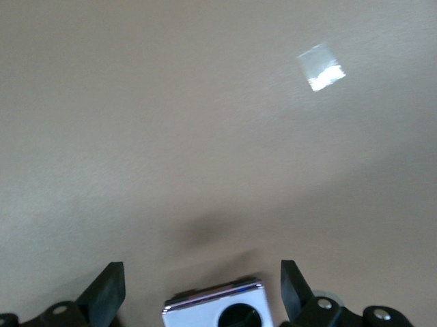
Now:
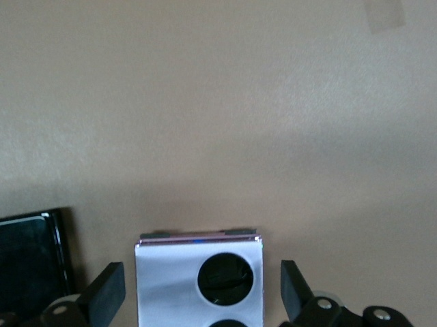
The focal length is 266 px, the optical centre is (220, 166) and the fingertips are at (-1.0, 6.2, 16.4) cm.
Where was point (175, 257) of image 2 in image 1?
[195, 316]
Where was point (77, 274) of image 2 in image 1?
out of view
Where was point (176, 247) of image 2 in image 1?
[195, 308]
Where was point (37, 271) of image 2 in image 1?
out of view
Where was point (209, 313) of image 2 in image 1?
out of view
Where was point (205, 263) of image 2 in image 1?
[221, 315]
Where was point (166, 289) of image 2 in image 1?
out of view
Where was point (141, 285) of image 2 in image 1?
out of view
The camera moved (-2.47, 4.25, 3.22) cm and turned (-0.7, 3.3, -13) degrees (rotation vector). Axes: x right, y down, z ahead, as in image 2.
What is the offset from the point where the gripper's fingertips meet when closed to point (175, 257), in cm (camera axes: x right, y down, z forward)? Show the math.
Match in image 1: (195, 316)
Lens distortion: small
Corrected for the turn = (195, 316) rotated by (0.7, -3.3, 13) degrees = (147, 302)
Parallax in y = 302 − 257 = 45 px
Pixels from centre = 302 − 166 = 136 px
Depth = (focal length × move down − pixels from centre × move ahead) ÷ parallax = (266 × 4.25 − 136 × 3.22) ÷ 45 = (1130.5 − 437.92) ÷ 45 = 692.58 ÷ 45 = 15.4 cm
Right of the camera = (x − centre x) × depth ÷ focal length = (175 − 220) × 15.4 ÷ 266 = -2.6 cm
Down from the camera = (y − centre y) × depth ÷ focal length = (257 − 166) × 15.4 ÷ 266 = 5.3 cm
Offset = (right, down, depth) − fingertips = (-2.6, 5.3, 15.4) − (-1.0, 6.2, 16.4) = (-1.6, -0.9, -1.0) cm
Between the fingers? maybe
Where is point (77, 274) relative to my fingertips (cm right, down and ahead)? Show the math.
Match in image 1: out of view, so can't triangulate
Estimated depth ≈ 16.2 cm
Right of the camera ≈ -8.8 cm
Down from the camera ≈ 6.7 cm
Offset = (right, down, depth) − fingertips = (-8.8, 6.7, 16.2) − (-1.0, 6.2, 16.4) = (-7.8, 0.5, -0.2) cm
Between the fingers? no
